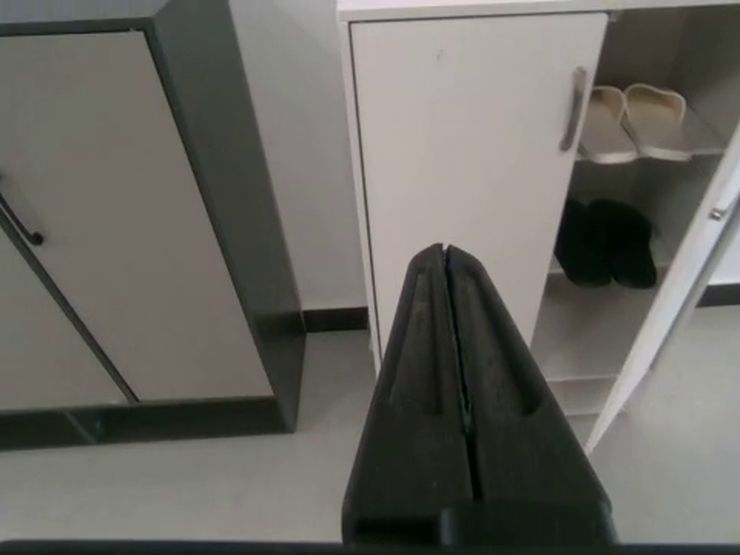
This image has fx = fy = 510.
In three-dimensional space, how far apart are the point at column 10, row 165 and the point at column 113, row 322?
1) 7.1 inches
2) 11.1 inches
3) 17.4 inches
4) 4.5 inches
2
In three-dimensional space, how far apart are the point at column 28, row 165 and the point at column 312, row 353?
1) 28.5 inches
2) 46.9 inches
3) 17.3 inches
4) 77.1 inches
1
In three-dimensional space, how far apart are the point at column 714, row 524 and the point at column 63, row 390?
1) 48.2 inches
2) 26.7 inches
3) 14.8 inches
1
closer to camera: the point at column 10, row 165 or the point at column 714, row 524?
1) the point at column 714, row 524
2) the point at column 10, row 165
2
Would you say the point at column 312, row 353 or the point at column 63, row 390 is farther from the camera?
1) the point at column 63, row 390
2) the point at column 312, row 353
2
